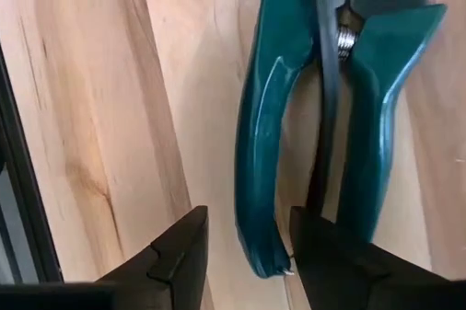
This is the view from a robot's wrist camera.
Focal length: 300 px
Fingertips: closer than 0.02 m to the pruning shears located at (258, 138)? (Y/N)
N.
